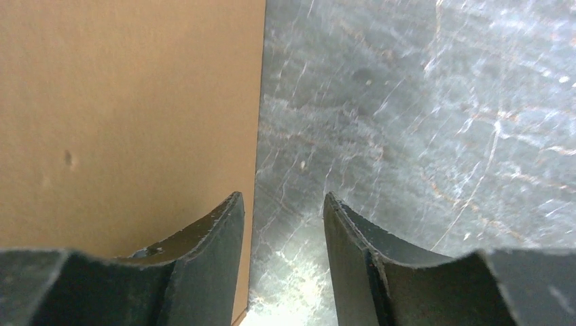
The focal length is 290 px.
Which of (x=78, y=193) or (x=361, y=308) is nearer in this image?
(x=361, y=308)

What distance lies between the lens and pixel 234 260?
0.118m

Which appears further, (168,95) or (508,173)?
(508,173)

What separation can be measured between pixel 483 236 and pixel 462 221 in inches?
0.62

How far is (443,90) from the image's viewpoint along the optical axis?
194mm

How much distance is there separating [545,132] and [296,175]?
160 mm

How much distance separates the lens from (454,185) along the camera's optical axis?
0.631 feet

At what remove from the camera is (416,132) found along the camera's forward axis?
0.650 ft

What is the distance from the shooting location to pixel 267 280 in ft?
0.732

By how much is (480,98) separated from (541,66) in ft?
0.125

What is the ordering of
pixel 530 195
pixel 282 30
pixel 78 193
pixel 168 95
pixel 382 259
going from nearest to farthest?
pixel 382 259 → pixel 78 193 → pixel 168 95 → pixel 530 195 → pixel 282 30

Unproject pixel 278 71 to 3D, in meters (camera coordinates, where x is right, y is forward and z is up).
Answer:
(-0.006, 0.221, 0.070)

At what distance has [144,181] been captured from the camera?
4.83 inches

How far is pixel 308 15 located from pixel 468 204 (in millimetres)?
172

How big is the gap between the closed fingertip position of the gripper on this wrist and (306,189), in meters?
0.068

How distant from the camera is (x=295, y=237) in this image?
218 mm

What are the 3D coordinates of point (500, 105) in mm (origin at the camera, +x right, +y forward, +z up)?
(137, 186, 37)

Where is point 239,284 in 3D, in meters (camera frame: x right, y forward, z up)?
(-0.035, 0.215, -0.088)

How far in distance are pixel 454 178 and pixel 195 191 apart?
0.163 m

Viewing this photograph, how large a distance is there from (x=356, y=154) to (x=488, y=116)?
8.6 centimetres

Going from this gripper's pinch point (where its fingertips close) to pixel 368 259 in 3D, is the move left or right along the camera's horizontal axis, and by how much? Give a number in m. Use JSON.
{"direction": "right", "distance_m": 0.021}

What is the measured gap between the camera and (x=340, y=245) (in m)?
0.102

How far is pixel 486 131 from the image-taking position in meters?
0.188

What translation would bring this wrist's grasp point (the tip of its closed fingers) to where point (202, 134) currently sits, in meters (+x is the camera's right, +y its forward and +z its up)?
(-0.044, 0.009, 0.033)

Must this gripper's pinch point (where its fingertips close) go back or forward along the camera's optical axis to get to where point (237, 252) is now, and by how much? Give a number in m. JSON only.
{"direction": "back", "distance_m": 0.025}

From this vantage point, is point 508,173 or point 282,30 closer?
point 508,173

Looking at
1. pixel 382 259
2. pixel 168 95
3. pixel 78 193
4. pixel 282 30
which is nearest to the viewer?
pixel 382 259
